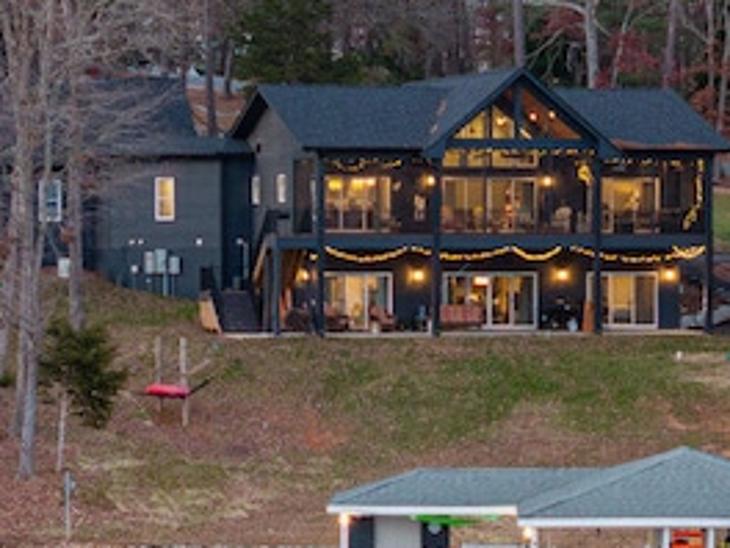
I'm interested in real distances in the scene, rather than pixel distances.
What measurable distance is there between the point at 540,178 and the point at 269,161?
912cm

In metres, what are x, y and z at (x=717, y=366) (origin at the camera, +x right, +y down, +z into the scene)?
(10.23, 2.69, 61.95)

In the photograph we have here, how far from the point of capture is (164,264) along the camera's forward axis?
71.5 meters

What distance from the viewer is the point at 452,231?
6602 centimetres

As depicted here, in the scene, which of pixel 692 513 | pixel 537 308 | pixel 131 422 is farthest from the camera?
pixel 537 308

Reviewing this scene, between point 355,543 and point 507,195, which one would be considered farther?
point 507,195

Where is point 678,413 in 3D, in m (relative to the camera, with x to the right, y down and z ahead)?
(8.57, 3.82, 58.37)

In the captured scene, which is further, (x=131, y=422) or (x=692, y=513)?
(x=131, y=422)

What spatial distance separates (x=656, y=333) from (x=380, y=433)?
40.6 feet

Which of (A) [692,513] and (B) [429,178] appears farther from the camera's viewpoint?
(B) [429,178]

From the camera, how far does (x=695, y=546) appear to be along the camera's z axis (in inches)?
1561

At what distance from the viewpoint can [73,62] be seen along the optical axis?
55038mm

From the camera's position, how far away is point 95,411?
175ft

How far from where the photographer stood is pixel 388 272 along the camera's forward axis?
67.1 m

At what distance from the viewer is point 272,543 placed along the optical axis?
4795 cm

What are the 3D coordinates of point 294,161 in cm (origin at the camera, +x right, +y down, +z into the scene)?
(-216, -345, 6668)

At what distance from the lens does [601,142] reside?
65.4 meters

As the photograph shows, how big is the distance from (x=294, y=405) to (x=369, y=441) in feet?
10.4

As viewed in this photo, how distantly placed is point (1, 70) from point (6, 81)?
665cm

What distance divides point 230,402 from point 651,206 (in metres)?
16.5

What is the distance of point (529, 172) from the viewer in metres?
66.6

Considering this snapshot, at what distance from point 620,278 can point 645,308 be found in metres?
1.28

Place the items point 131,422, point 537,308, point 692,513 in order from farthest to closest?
point 537,308, point 131,422, point 692,513
